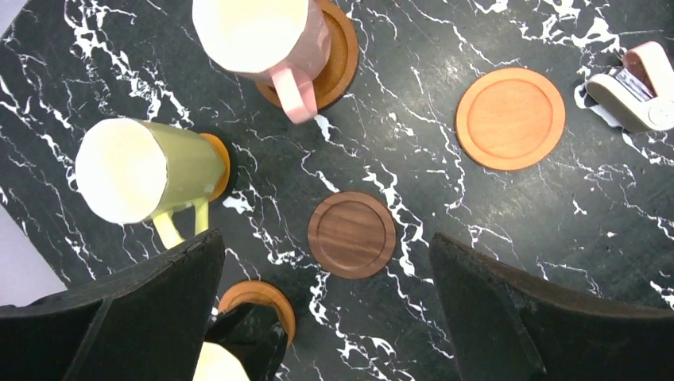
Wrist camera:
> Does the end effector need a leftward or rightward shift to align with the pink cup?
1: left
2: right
1
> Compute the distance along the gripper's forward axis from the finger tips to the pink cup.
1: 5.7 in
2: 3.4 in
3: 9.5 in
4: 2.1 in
1
